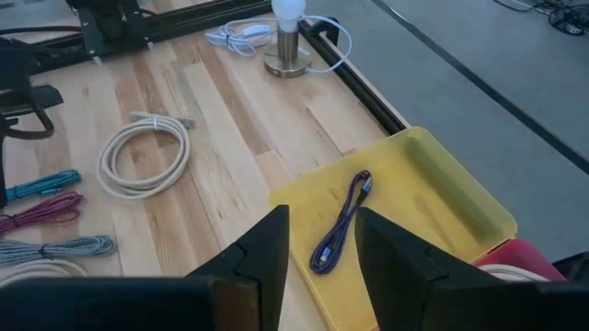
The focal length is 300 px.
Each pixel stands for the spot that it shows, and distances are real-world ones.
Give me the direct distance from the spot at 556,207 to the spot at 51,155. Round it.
196 cm

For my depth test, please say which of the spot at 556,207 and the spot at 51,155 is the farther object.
The spot at 556,207

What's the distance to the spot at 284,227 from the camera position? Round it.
9 cm

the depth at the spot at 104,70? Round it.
58 cm

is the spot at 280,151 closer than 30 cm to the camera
No

